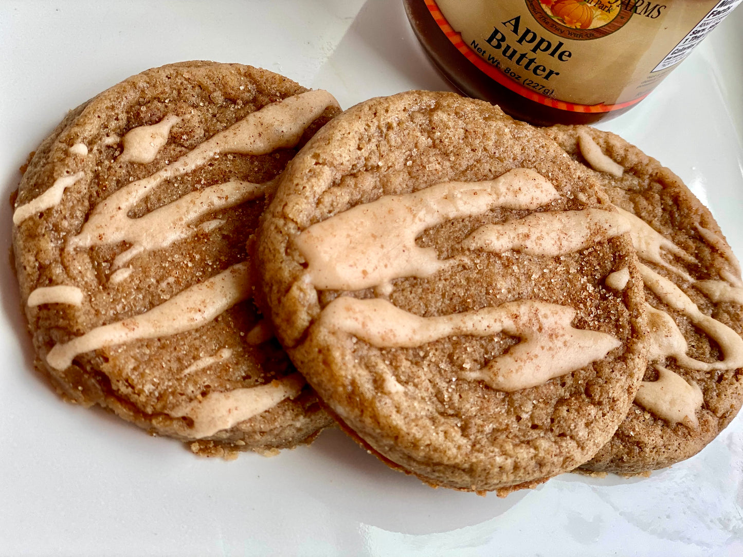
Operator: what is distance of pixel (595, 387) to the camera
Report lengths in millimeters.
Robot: It's 161 millimeters away.
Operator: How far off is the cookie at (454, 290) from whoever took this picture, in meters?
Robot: 0.157 meters, roughly.
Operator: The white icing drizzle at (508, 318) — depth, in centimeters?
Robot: 15.7 centimeters or so.
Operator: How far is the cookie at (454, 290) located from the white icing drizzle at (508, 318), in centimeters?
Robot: The distance is about 1.1 centimeters.
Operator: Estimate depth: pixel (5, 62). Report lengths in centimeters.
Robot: Looks like 17.8 centimeters.
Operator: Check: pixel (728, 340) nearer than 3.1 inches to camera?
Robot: No.
